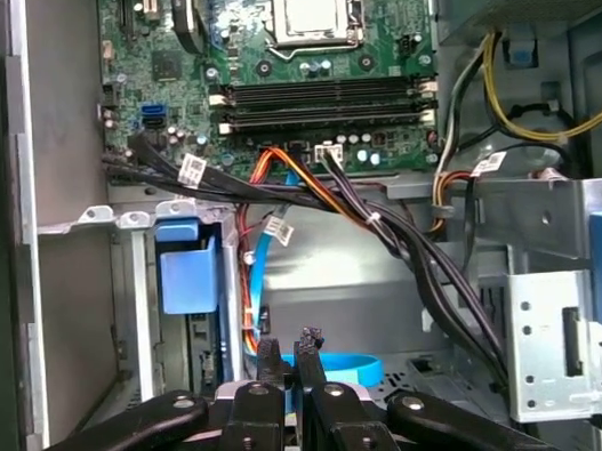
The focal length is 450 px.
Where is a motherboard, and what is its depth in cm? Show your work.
Position in the image: (264, 25)
Edges: (101, 41), (430, 35)
Apparent size = sqrt((430 - 101)^2 + (41 - 35)^2) = 329 px
Physical size: about 24.2 cm
Distance = focal length * physical size / apparent size = 450 * 24.2 / 329 = 33.1 cm
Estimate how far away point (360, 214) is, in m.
0.274
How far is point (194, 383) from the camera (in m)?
0.194
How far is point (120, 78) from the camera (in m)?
0.330
